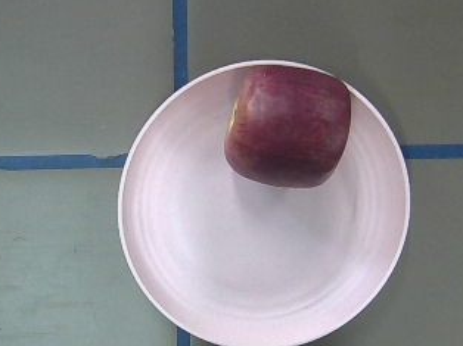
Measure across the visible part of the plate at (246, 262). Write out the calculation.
Real size ≈ 19.7 cm
Edge pixels: (118, 205), (409, 205)
Size in pixels = 409 - 118 = 291 px
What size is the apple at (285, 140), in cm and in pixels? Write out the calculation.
Real size ≈ 7.2 cm
Edge pixels: (275, 185), (303, 68)
Size in pixels = √((303 - 275)² + (185 - 68)²) = 120 px
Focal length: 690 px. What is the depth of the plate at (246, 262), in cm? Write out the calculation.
Distance = focal length · real size / size in pixels = 690 · 19.7 / 291 = 46.7 cm
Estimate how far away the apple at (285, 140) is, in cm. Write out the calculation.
Distance = focal length · real size / size in pixels = 690 · 7.2 / 120 = 41.4 cm
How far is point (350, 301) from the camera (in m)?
0.489
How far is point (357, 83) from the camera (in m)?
0.476
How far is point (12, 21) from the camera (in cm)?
47.1
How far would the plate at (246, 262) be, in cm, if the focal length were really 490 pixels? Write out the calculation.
Distance = focal length · real size / size in pixels = 490 · 19.7 / 291 = 33.2 cm
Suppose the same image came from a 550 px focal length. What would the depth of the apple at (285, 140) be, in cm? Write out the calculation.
Distance = focal length · real size / size in pixels = 550 · 7.2 / 120 = 33.0 cm
